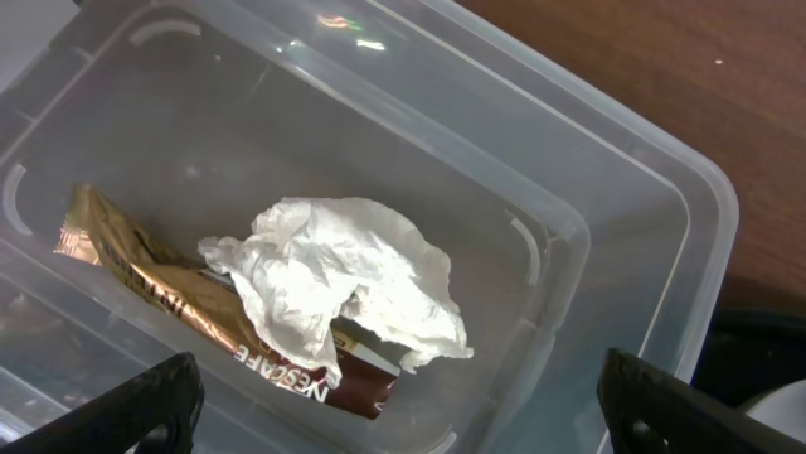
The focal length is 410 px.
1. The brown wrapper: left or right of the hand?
left
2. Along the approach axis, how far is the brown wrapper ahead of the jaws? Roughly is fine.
4 in
